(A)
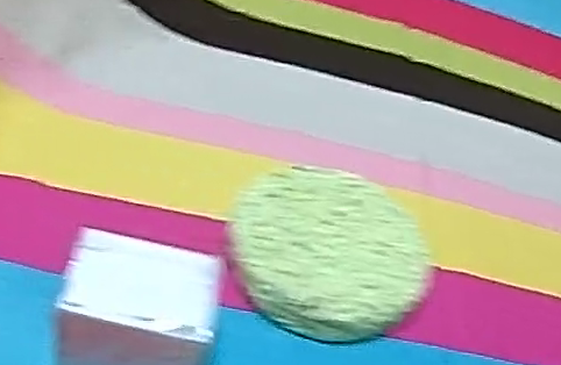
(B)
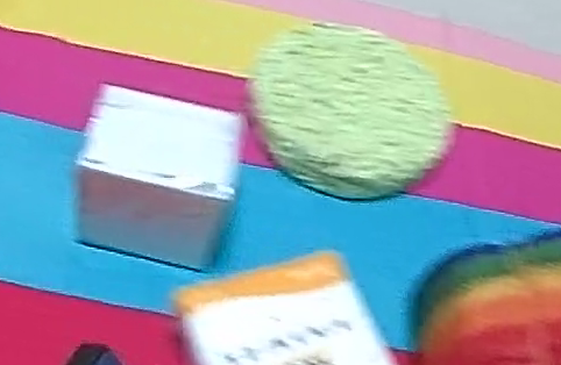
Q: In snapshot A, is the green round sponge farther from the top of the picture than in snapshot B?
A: yes
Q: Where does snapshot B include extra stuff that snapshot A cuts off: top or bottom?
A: bottom
